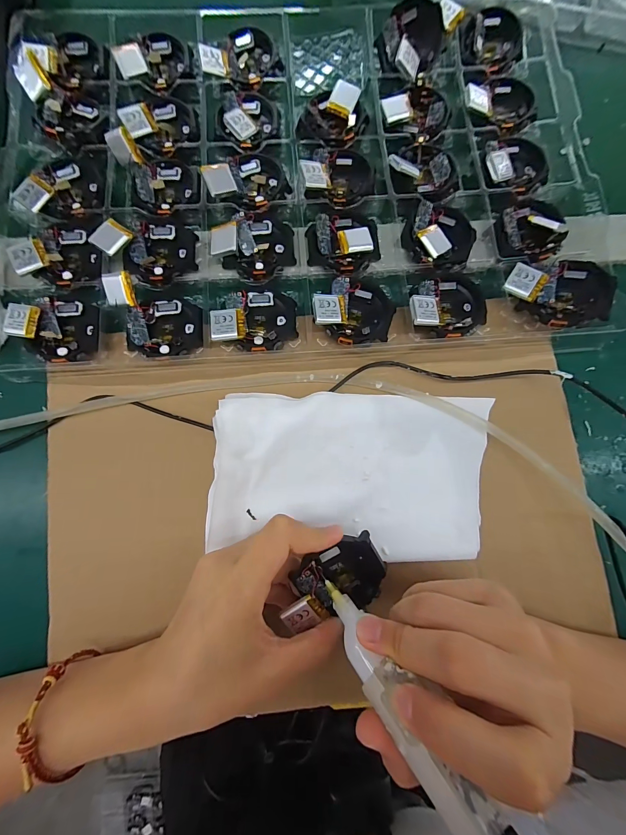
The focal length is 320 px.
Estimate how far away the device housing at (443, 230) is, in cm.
24.1
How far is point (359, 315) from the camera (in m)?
0.221
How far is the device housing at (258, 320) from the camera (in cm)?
22.8
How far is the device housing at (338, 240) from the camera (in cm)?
23.8
